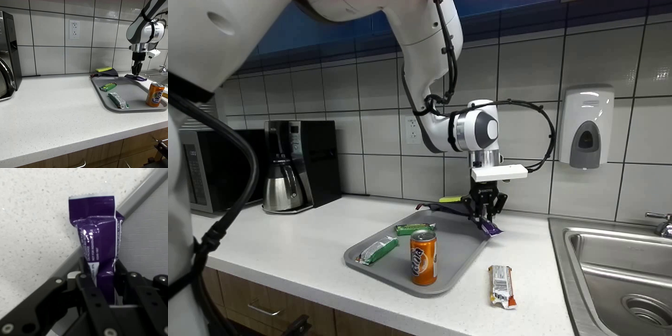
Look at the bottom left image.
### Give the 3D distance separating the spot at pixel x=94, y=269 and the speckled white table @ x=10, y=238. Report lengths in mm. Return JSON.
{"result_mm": 111}

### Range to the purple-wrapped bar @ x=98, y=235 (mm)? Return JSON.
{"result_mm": 137}

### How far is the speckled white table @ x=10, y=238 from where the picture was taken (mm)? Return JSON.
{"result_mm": 194}

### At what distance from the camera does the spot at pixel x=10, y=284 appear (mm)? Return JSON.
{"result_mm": 210}

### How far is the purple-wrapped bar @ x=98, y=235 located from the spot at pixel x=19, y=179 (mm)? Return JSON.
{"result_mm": 111}

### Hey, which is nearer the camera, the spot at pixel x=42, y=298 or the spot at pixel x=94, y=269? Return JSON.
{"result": "spot at pixel x=42, y=298"}

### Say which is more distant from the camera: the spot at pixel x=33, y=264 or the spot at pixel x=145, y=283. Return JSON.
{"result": "spot at pixel x=33, y=264"}

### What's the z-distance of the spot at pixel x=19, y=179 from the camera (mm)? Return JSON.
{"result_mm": 178}

